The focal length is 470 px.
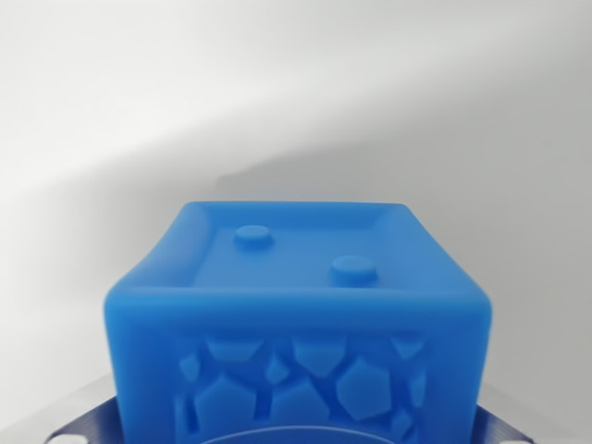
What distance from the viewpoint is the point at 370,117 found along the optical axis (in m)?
0.127

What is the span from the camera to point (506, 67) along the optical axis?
124mm

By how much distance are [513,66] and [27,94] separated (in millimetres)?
129

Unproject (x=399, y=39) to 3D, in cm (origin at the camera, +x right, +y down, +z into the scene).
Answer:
(2.5, -4.8, 12.1)

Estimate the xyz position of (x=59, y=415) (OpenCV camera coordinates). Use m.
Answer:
(-0.040, 0.032, 0.078)

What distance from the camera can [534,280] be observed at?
0.469ft

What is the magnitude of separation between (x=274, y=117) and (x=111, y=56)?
4.5 cm

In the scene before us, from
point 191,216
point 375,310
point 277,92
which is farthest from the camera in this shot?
point 277,92

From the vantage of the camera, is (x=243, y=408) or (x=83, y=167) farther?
(x=83, y=167)

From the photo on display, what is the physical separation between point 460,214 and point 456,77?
0.038 meters

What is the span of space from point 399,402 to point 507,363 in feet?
0.305

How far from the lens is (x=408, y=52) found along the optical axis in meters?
0.122

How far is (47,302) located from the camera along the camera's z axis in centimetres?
14.4

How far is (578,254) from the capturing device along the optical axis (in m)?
0.140

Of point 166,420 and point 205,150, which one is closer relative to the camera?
point 166,420

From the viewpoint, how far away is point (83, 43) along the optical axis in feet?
0.398

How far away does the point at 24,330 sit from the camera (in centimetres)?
14.7

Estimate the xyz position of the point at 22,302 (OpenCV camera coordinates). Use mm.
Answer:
(-86, 24, 144)

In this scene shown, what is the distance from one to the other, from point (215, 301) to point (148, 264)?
18mm

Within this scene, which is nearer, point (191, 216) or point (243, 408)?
point (243, 408)

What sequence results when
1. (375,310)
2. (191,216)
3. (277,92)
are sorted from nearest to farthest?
1. (375,310)
2. (191,216)
3. (277,92)

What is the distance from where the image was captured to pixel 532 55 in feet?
0.403

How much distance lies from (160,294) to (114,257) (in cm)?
7.8
